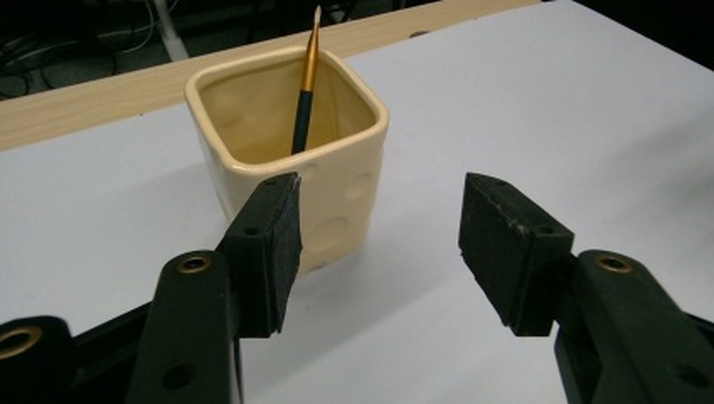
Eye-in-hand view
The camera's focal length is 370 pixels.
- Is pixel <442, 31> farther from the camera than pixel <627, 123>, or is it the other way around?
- pixel <442, 31>
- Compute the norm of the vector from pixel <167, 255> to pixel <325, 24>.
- 1.682 m
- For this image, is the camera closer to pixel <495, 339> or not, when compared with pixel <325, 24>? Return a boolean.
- true
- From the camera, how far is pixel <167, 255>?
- 0.239 m
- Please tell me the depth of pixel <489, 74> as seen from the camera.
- 0.396 m
